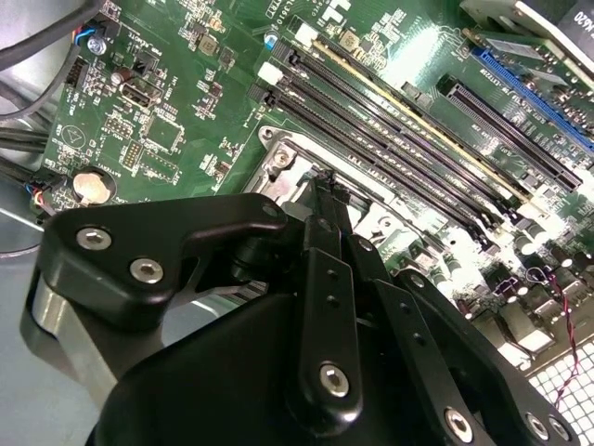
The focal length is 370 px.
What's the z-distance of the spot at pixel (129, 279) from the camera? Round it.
roughly 0.07 m
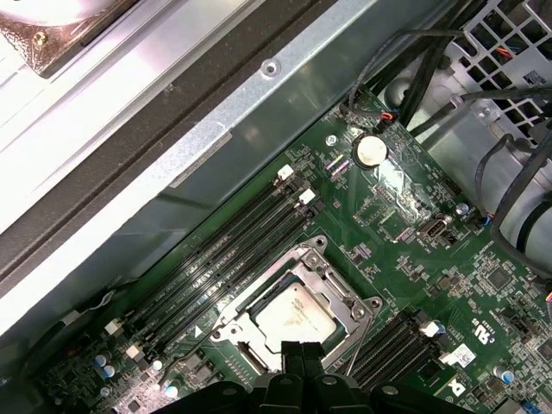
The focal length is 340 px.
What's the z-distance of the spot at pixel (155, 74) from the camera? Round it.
roughly 0.26 m
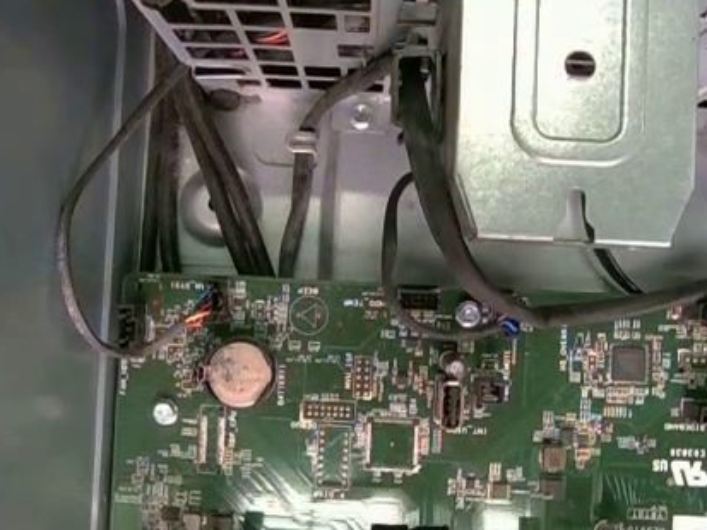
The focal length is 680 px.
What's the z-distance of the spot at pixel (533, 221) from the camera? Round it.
roughly 0.13 m
